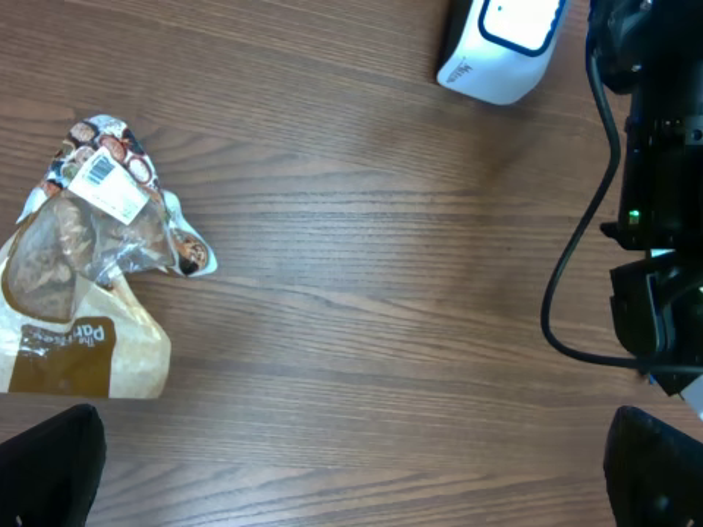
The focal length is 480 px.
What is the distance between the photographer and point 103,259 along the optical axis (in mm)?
335

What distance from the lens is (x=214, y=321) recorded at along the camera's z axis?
0.41 meters

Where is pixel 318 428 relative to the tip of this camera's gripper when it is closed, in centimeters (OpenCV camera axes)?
(-2.8, 11.6, 33.8)

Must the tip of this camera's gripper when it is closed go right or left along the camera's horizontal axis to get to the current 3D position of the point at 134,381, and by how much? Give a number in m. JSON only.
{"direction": "left", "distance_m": 0.167}

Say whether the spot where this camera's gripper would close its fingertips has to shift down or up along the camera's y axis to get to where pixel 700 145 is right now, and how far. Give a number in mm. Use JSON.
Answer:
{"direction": "up", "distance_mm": 102}

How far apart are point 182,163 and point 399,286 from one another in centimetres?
22.6

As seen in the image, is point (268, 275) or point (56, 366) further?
point (268, 275)

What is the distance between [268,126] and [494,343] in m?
0.30

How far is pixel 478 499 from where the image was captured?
474 millimetres

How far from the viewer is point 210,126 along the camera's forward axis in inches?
16.38

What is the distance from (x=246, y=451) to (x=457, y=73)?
0.40 metres

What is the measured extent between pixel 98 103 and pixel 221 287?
0.18m

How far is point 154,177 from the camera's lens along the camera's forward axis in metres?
0.36

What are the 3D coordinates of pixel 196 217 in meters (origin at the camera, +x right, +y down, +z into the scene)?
(-0.134, -0.040, 0.411)

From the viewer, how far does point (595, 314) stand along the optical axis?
51.7 centimetres

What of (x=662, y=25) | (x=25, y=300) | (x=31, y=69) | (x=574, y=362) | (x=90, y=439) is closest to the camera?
(x=90, y=439)

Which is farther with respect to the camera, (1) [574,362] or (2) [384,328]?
(1) [574,362]

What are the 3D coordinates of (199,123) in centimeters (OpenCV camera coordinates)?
(-13.2, -12.2, 41.4)

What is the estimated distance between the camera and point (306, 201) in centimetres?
43.7

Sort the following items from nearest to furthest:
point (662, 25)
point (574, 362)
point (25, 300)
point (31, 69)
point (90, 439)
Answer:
point (90, 439)
point (662, 25)
point (25, 300)
point (31, 69)
point (574, 362)

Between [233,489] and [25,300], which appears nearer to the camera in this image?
[25,300]

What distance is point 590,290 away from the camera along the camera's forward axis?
51.7 centimetres

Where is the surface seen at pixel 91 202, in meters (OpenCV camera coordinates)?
(-0.185, -0.043, 0.335)

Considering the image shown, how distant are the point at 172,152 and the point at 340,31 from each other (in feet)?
0.64

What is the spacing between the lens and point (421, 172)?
468mm

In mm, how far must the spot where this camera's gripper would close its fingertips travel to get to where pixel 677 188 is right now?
275

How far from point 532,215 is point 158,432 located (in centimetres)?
41.4
